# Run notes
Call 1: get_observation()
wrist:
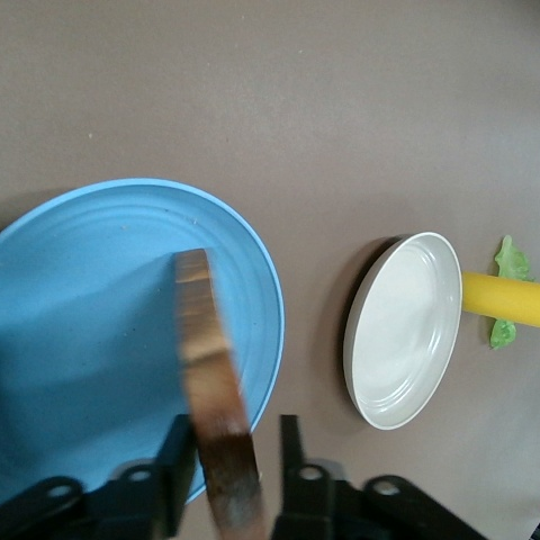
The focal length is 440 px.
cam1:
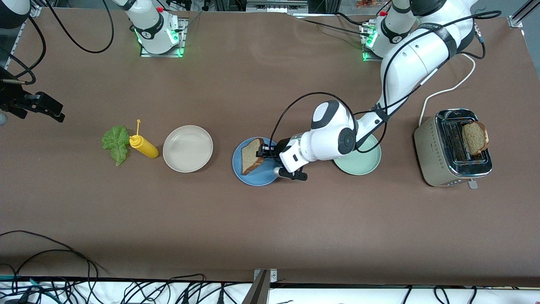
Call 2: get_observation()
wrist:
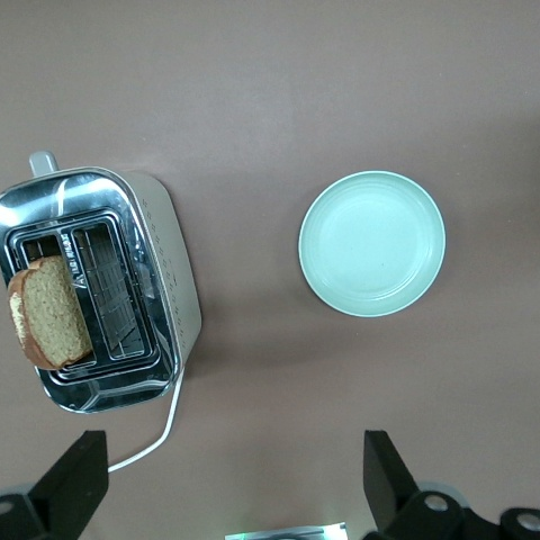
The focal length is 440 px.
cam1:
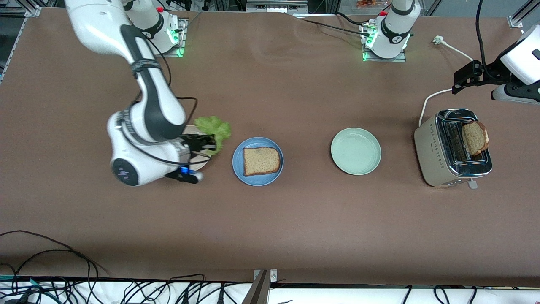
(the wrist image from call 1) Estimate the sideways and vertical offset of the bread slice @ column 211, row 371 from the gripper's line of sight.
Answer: left 9 mm / up 28 mm
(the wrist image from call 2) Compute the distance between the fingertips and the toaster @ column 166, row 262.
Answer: 336 mm
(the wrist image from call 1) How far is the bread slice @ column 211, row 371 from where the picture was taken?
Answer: 155 mm
